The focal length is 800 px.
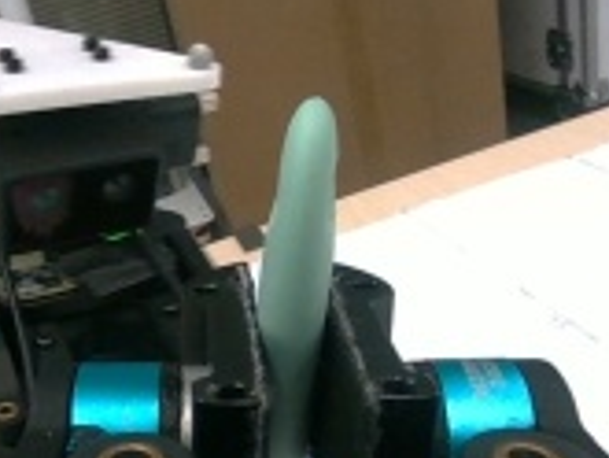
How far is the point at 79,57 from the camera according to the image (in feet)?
0.658

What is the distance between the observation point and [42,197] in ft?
0.655

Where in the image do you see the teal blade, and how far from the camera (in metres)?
(293, 271), 0.096 metres

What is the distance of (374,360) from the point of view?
8.8cm

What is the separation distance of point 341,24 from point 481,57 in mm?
370

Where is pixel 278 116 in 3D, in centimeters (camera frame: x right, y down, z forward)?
(-6.8, -26.0, 191.6)

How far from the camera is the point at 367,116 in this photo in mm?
1982

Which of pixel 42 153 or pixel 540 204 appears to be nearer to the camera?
pixel 42 153

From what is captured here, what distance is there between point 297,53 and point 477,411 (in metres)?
1.841

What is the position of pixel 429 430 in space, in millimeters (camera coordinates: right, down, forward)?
(12, 20, 81)

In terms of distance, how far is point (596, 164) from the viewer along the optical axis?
0.587 meters

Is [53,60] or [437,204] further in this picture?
[437,204]

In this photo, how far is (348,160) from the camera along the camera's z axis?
2.007 metres

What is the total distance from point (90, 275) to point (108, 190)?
2.3cm

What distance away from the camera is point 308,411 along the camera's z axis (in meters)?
0.104

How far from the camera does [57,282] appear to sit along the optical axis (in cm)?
20.6

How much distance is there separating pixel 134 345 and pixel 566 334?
268mm

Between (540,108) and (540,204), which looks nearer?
(540,204)
